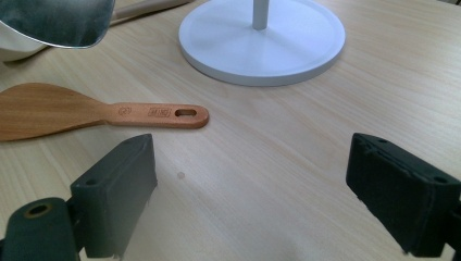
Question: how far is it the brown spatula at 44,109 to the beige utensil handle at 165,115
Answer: Close to 12.6 cm.

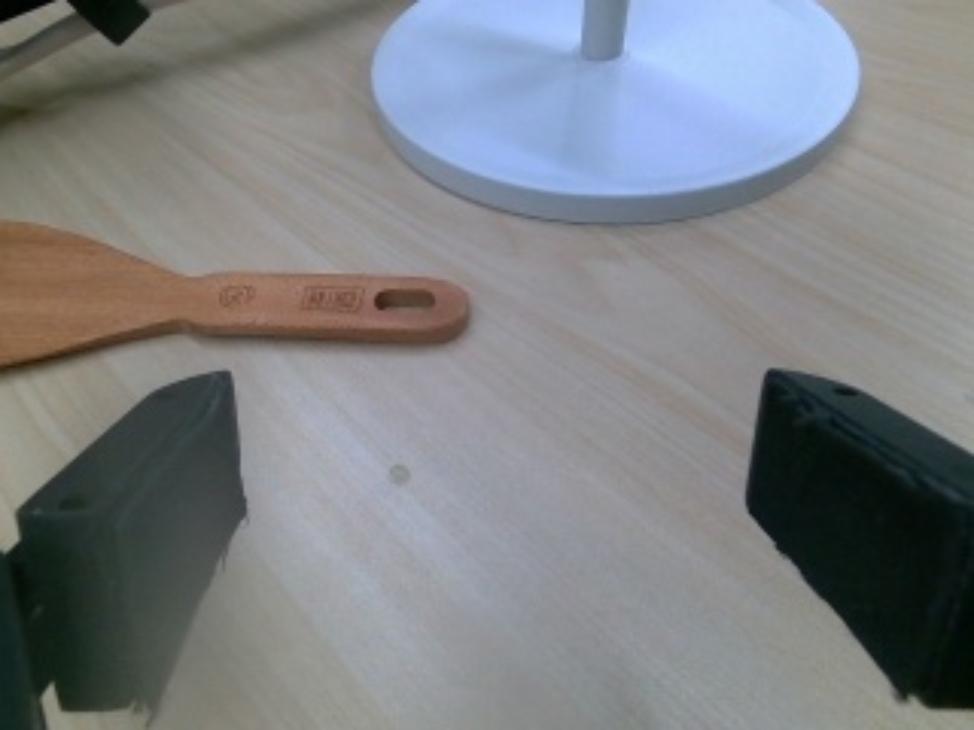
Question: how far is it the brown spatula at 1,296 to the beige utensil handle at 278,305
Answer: Close to 10.8 cm.

